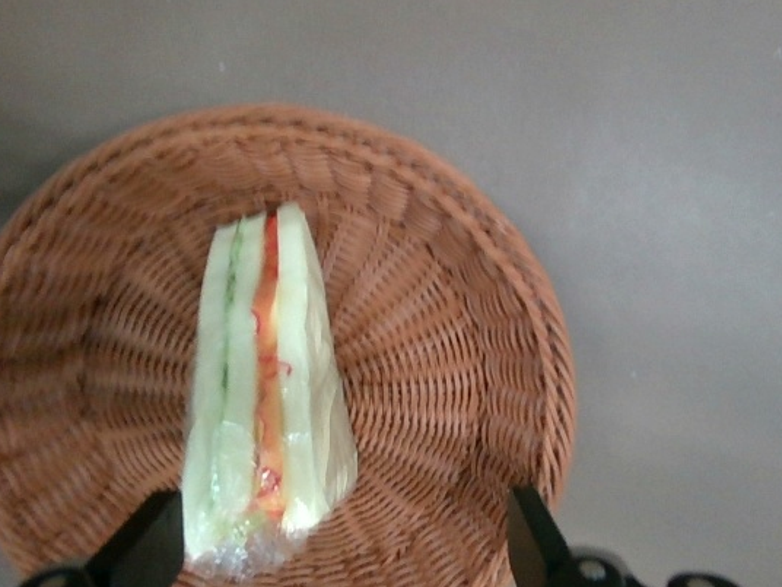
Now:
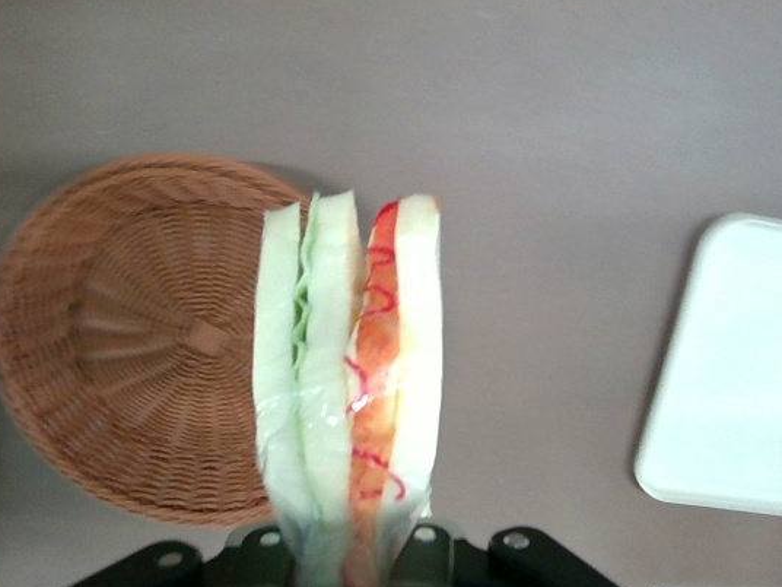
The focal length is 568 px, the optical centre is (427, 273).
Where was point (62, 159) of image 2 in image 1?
[152, 89]
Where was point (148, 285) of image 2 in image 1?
hidden
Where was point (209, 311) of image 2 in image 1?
hidden
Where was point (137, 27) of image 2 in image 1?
out of view
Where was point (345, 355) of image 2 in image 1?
moved
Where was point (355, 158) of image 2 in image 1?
[555, 193]
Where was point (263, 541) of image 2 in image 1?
on the gripper
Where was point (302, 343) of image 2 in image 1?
moved
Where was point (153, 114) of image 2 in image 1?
[302, 62]
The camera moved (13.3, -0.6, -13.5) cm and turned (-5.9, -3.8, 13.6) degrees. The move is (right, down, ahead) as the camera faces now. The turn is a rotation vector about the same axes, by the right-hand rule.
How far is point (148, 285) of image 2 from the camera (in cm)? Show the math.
In image 1: hidden, so can't triangulate
Estimated depth ≈ 44.6 cm
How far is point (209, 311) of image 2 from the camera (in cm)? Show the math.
In image 1: hidden, so can't triangulate
Estimated depth ≈ 45.3 cm
